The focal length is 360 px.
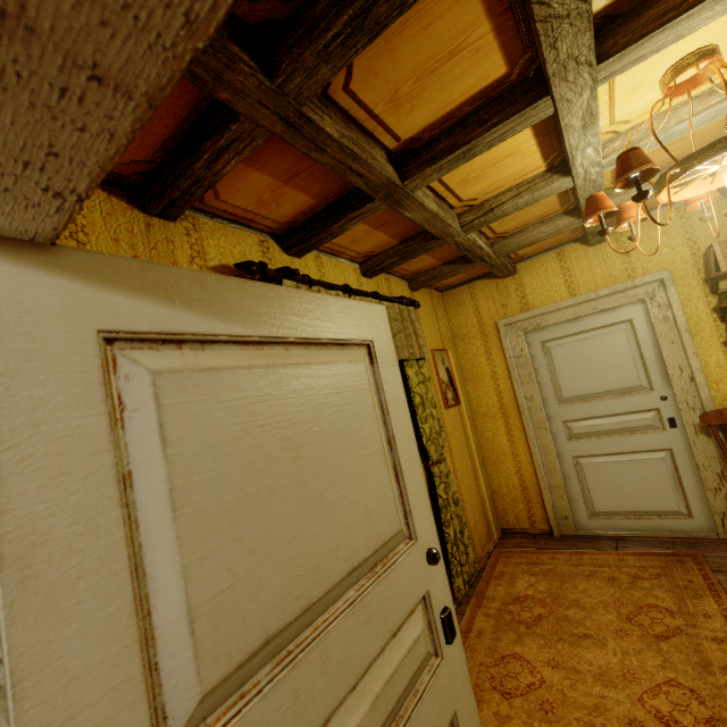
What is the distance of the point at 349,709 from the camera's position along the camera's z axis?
2.76 ft

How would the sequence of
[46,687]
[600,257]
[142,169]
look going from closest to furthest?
[46,687] < [142,169] < [600,257]

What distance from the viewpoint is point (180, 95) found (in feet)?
4.08

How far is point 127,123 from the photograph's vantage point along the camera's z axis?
40 cm

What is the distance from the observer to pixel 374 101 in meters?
1.44

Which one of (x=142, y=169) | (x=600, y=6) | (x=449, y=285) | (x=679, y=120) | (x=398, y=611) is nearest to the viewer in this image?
(x=398, y=611)

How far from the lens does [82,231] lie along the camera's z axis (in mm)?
1412

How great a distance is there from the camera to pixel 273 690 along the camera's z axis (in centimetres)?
69

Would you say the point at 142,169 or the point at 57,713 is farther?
the point at 142,169

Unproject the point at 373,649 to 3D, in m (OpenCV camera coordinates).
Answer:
(0.02, 0.73, 0.93)

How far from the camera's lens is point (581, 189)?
2307 mm

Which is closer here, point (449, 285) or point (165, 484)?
point (165, 484)

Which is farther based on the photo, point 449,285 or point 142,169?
point 449,285

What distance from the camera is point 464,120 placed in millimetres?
1646

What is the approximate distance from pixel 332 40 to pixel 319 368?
953mm

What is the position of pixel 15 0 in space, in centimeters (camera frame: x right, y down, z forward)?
(-26, -27, 28)

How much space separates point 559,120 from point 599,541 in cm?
367

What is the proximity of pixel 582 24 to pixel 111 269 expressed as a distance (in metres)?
1.56

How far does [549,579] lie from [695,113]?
3.30 metres

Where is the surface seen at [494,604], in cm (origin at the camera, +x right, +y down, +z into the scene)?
(103, 190, 287)

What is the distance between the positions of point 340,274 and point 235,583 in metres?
2.36

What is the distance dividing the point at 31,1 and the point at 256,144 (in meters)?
1.24

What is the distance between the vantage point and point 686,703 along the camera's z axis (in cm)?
177
